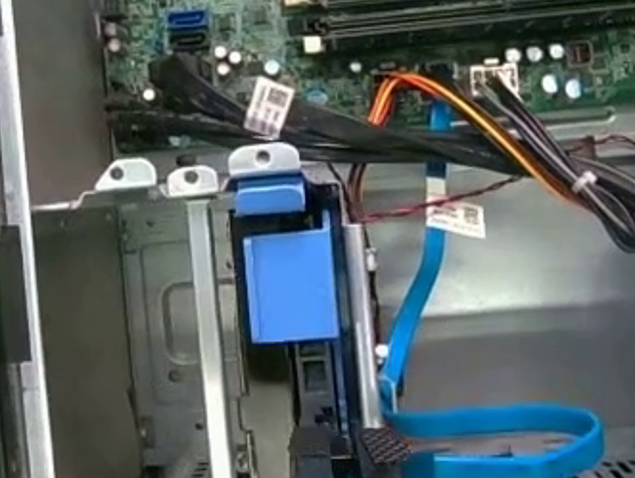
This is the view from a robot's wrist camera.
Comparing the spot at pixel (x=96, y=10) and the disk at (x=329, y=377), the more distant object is the spot at pixel (x=96, y=10).
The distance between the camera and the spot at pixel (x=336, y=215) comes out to 0.20 m.
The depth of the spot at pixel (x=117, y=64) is 0.32 m.
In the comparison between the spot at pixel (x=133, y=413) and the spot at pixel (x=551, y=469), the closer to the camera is the spot at pixel (x=551, y=469).
